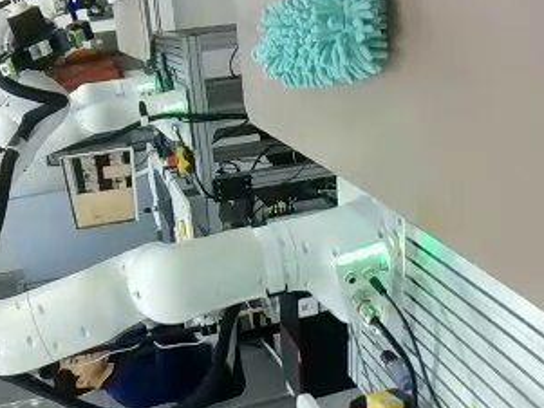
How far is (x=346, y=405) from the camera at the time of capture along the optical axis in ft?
4.019

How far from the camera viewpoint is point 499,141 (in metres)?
0.464

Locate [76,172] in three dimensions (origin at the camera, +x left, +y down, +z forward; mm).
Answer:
(914, -156, 2978)

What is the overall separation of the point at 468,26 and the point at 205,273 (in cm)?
55.0

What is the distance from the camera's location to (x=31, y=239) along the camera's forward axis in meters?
4.720

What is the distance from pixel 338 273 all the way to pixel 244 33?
0.412 metres

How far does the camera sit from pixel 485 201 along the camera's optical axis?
493 millimetres

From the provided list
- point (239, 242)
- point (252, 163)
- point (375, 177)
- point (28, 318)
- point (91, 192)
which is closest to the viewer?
point (375, 177)

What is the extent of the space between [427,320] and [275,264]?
235mm

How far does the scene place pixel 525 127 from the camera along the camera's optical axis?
0.430 metres

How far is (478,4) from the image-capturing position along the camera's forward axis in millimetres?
454

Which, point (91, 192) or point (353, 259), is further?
point (91, 192)

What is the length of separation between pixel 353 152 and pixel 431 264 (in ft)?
0.770

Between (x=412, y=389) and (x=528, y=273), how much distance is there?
53.2cm

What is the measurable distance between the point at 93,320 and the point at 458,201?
0.552 m

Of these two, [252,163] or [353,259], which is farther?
[252,163]

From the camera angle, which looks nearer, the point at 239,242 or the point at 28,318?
the point at 28,318

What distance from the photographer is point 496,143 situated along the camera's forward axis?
0.467m

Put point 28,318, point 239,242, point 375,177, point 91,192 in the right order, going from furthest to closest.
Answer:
point 91,192 → point 239,242 → point 28,318 → point 375,177

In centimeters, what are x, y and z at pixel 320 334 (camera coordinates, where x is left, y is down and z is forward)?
(-18.0, 47.7, 235.3)

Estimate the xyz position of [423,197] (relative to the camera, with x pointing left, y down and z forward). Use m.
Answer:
(-0.139, -0.007, 0.589)

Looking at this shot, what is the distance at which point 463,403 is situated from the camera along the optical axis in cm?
83.5

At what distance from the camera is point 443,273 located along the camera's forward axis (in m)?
0.842
